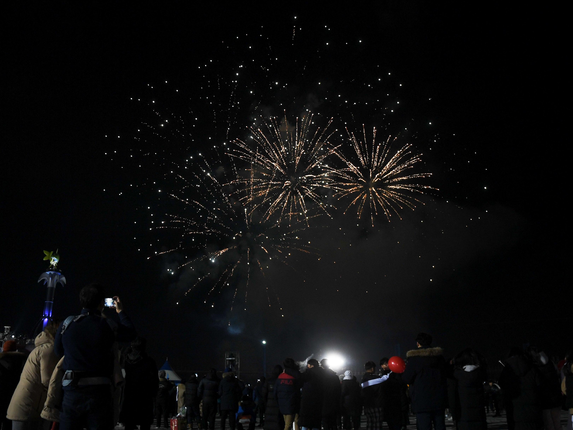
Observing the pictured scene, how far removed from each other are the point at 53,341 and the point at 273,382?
6456 millimetres

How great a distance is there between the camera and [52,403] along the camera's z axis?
3918mm

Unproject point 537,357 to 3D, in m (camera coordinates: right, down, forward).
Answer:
(4.06, 2.30, 7.35)

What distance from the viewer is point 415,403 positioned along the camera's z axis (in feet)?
21.1

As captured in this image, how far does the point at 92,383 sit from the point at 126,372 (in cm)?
300

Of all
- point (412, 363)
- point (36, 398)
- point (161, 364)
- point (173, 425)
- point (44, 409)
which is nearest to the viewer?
point (44, 409)

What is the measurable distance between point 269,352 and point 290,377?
1906 inches

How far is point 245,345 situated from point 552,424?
50.1 meters

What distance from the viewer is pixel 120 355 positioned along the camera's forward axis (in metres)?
9.08

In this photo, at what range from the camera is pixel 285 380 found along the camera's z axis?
8429 millimetres

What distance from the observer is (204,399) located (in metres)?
11.7

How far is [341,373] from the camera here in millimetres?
30373

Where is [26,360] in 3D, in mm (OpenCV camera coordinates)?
(-2975, 1666, 5159)

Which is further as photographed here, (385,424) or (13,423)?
(385,424)

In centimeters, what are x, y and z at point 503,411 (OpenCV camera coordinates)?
(935, 848, 1956)

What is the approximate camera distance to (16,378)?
6.25 metres

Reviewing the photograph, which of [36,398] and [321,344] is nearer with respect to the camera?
[36,398]

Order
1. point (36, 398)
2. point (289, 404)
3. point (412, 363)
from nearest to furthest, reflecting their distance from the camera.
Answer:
point (36, 398) → point (412, 363) → point (289, 404)

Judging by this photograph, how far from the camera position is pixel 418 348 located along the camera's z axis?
271 inches

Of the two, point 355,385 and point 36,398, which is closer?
point 36,398

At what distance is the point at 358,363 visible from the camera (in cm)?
4659

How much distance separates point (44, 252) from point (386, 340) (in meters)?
40.3

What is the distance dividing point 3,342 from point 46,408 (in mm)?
2729
